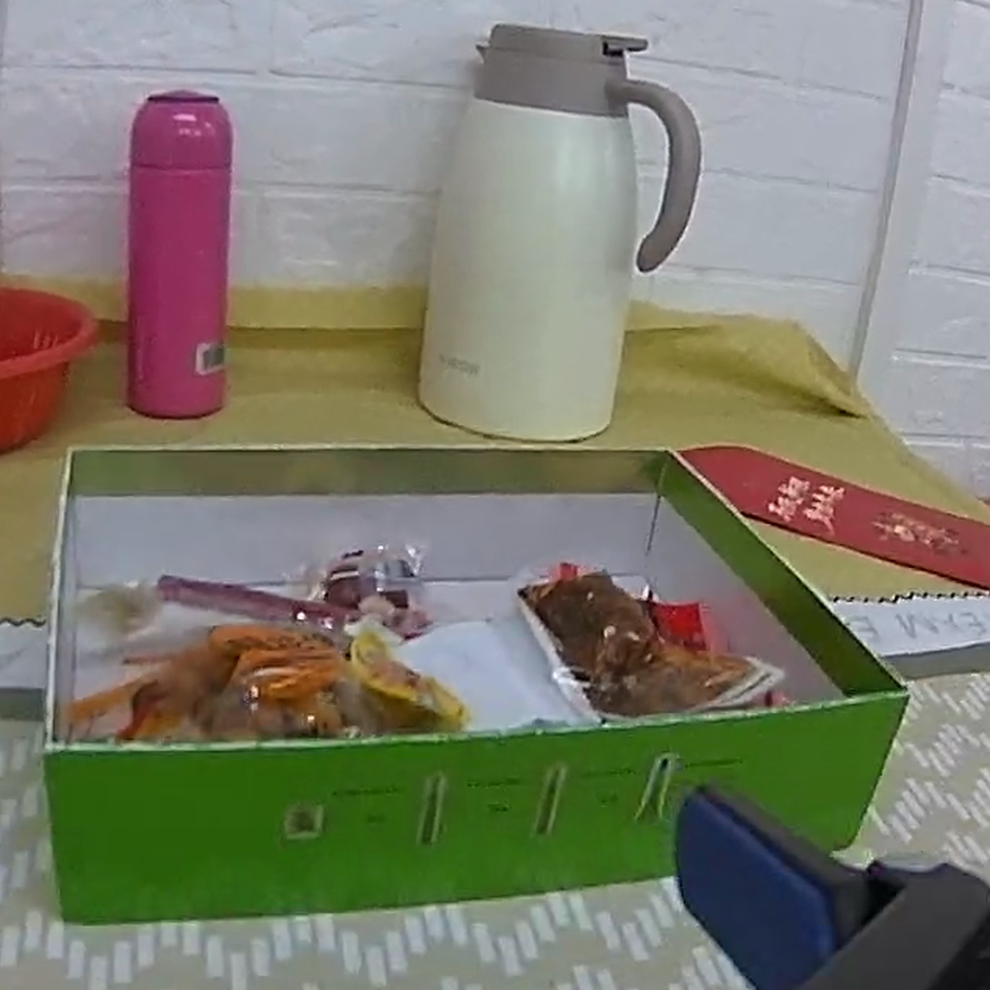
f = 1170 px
Question: What does the pink flask @ (180,135) measure lengthwise? A rough figure will do. Tell me briefly.
Answer: It's about 20cm long.

Question: For the pink flask @ (180,135) and the green box @ (285,826), whose distance to the camera is larger? Tell me briefly.
Answer: It would be the pink flask.

Question: check: width of the pink flask @ (180,135) < 3cm? Write 1 for yes and 0 for no.
Answer: 0

Question: Length of the straight line joining the pink flask @ (180,135) and the red envelope @ (945,551)? A rough figure will do. Tell me briefly.
Answer: The distance is about 51cm.

Question: Compute the depth of the red envelope @ (945,551) in camera coordinates. A rough figure will do. Tell me briefly.
Answer: I'd estimate 62cm.

